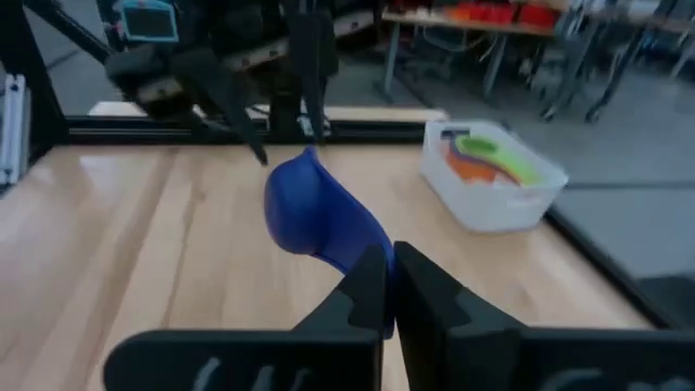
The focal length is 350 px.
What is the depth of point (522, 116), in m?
3.286
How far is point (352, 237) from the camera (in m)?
0.136
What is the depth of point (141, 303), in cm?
32.2
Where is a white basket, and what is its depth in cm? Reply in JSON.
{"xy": [493, 206], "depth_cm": 44.1}
